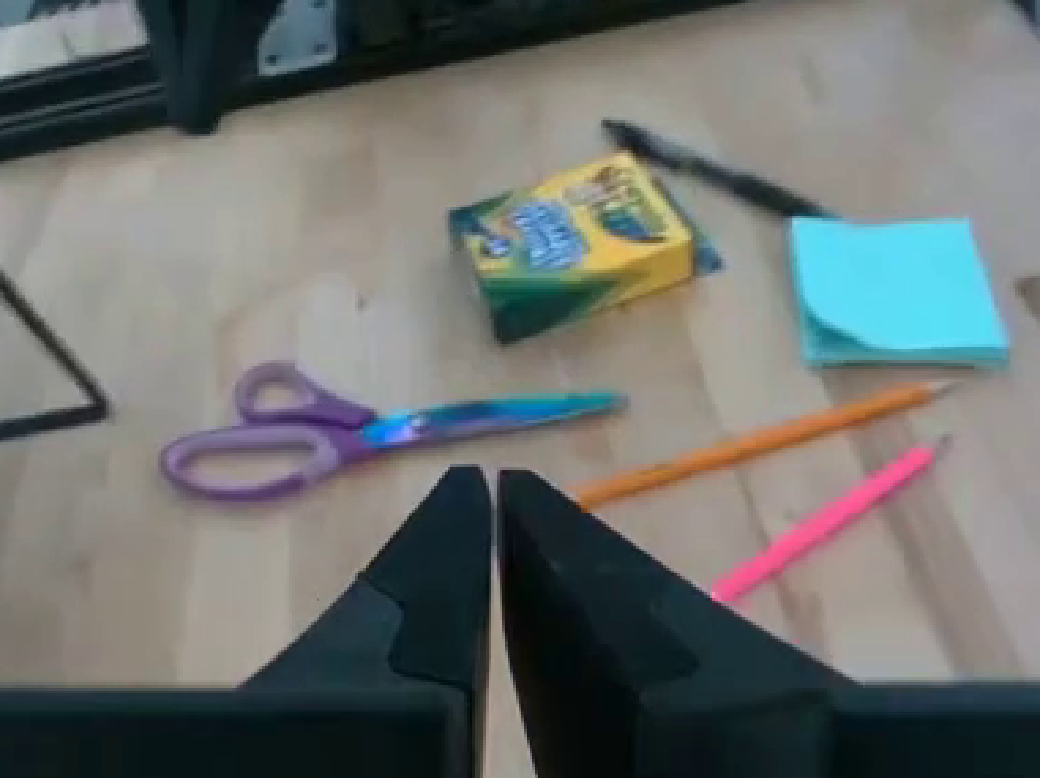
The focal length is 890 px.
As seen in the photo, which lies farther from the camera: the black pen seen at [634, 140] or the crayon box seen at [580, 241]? As for the black pen seen at [634, 140] and the crayon box seen at [580, 241], the farther away is the black pen.
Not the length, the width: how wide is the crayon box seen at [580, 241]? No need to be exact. Side to side, the width of the crayon box seen at [580, 241] is about 101 mm.
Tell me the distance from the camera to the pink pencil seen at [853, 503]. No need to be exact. The pink pencil seen at [853, 503] appears at a camera distance of 338 mm.
